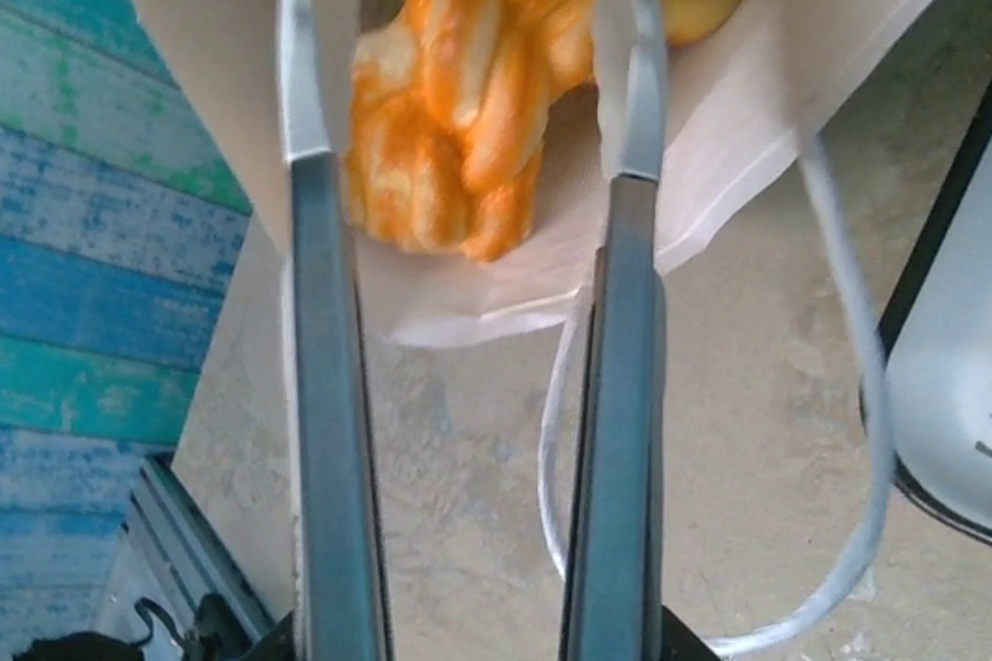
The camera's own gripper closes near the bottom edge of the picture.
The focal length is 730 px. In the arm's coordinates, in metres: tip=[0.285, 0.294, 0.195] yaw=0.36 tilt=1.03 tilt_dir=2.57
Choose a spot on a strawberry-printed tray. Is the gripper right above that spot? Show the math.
Strawberry-printed tray: at (972, 330)
Spot straight below the gripper: (918, 616)
Offset right in the picture ≈ 0.029 m
Offset up in the picture ≈ 0.084 m
Picture right, in the arm's axes = (cos(yaw), sin(yaw)) = (cos(0.36), sin(0.36)) = (0.936, 0.352)
Picture up, in the arm's axes = (-sin(yaw), cos(yaw)) = (-0.352, 0.936)
Move = offset right · picture right + offset up · picture up = 0.029 · (0.936, 0.352) + 0.084 · (-0.352, 0.936) = (-0.002, 0.089) m
Goal = tip + move = (0.285, 0.294) + (-0.002, 0.089) = (0.283, 0.383) m
Length of the move = √((-0.002)² + 0.089²) = 0.089 m
Lined up (within 0.02 m)? 0.089 ≥ 0.02, so no
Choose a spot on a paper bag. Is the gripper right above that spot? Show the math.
Paper bag: at (823, 15)
Spot straight below the gripper: (918, 616)
Offset right in the picture ≈ 0.032 m (measured parallel to the ground, though from here the point appears left of the landing spot)
Offset up in the picture ≈ 0.128 m
Picture right, in the arm's axes = (cos(yaw), sin(yaw)) = (cos(0.36), sin(0.36)) = (0.936, 0.352)
Picture up, in the arm's axes = (-sin(yaw), cos(yaw)) = (-0.352, 0.936)
Move = offset right · picture right + offset up · picture up = 0.032 · (0.936, 0.352) + 0.128 · (-0.352, 0.936) = (-0.015, 0.131) m
Goal = tip + move = (0.285, 0.294) + (-0.015, 0.131) = (0.270, 0.425) m
Length of the move = √((-0.015)² + 0.131²) = 0.132 m
Lined up (within 0.02 m)? 0.132 ≥ 0.02, so no
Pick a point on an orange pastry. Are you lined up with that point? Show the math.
Orange pastry: at (458, 80)
Spot straight below the gripper: (918, 616)
Offset right in the picture ≈ -0.053 m
Offset up in the picture ≈ 0.144 m
Picture right, in the arm's axes = (cos(yaw), sin(yaw)) = (cos(0.36), sin(0.36)) = (0.936, 0.352)
Picture up, in the arm's axes = (-sin(yaw), cos(yaw)) = (-0.352, 0.936)
Move = offset right · picture right + offset up · picture up = -0.053 · (0.936, 0.352) + 0.144 · (-0.352, 0.936) = (-0.100, 0.116) m
Goal = tip + move = (0.285, 0.294) + (-0.100, 0.116) = (0.185, 0.410) m
Length of the move = √((-0.100)² + 0.116²) = 0.153 m
Lined up (within 0.02 m)? 0.153 ≥ 0.02, so no
